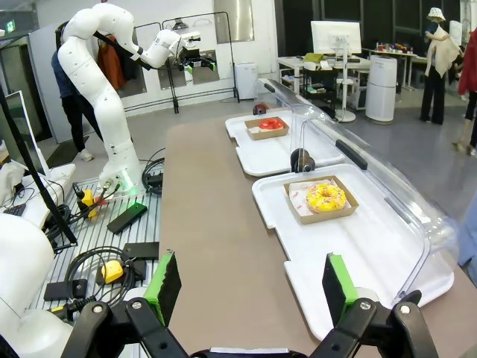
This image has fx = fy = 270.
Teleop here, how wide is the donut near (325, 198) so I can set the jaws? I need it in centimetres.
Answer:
9.3 centimetres.
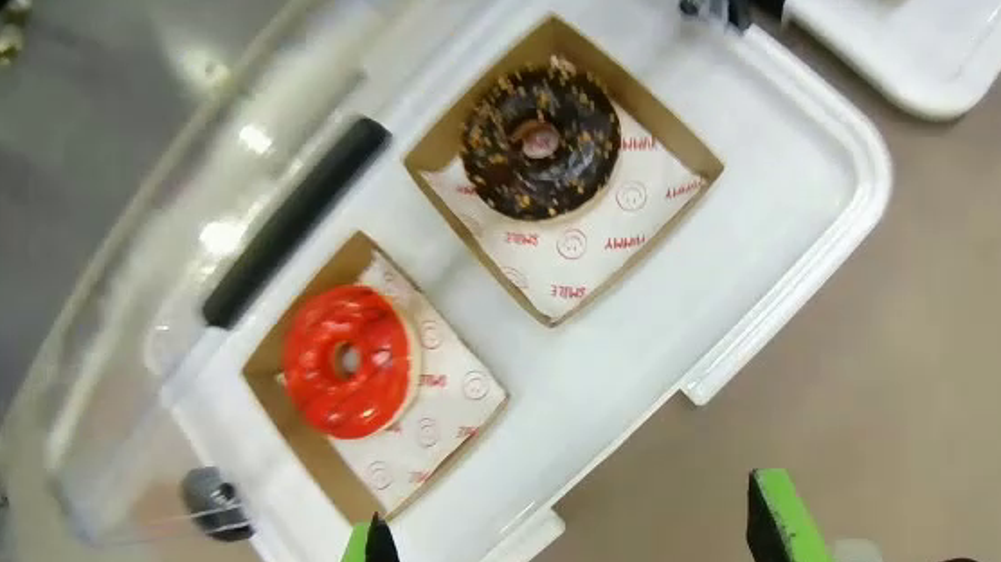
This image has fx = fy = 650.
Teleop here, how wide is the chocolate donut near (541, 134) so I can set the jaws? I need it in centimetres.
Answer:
9.0 centimetres.
